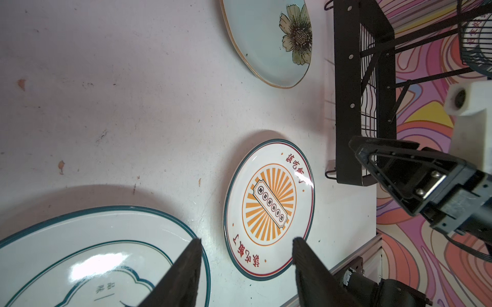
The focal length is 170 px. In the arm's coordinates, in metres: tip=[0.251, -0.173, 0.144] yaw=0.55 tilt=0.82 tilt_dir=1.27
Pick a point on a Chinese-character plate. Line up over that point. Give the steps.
Chinese-character plate: at (269, 207)
Where the gripper would land: (175, 201)
Offset right in the picture ≈ 0.147 m
Offset up in the picture ≈ -0.030 m
Picture right, in the arm's axes = (cos(yaw), sin(yaw)) = (cos(0.55), sin(0.55)) = (0.853, 0.523)
Picture up, in the arm's axes = (-sin(yaw), cos(yaw)) = (-0.523, 0.853)
Move = offset right · picture right + offset up · picture up = 0.147 · (0.853, 0.523) + (-0.030) · (-0.523, 0.853) = (0.141, 0.051) m
Target = tip + move = (0.251, -0.173) + (0.141, 0.051) = (0.392, -0.122) m
Length of the move = √(0.141² + 0.051²) = 0.150 m
Already lined up (within 0.02 m)? 0.150 ≥ 0.02, so no
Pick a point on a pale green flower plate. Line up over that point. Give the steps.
Pale green flower plate: at (269, 27)
Where the gripper would land: (175, 201)
Offset right in the picture ≈ 0.144 m
Offset up in the picture ≈ 0.250 m
Picture right, in the arm's axes = (cos(yaw), sin(yaw)) = (cos(0.55), sin(0.55)) = (0.853, 0.523)
Picture up, in the arm's axes = (-sin(yaw), cos(yaw)) = (-0.523, 0.853)
Move = offset right · picture right + offset up · picture up = 0.144 · (0.853, 0.523) + 0.250 · (-0.523, 0.853) = (-0.008, 0.289) m
Target = tip + move = (0.251, -0.173) + (-0.008, 0.289) = (0.243, 0.116) m
Length of the move = √((-0.008)² + 0.289²) = 0.289 m
Already lined up (within 0.02 m)? 0.289 ≥ 0.02, so no
